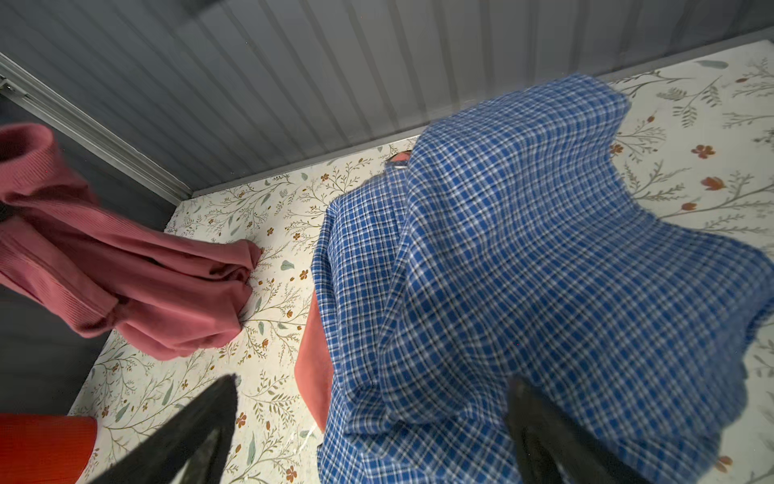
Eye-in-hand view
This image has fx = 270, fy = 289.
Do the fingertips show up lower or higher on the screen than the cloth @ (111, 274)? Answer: lower
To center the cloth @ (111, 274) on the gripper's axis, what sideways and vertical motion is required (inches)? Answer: left by 12.7 in, down by 4.1 in
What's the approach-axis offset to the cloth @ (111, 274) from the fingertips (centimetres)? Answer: 22.1 cm
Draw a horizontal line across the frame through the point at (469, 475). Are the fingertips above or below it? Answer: above
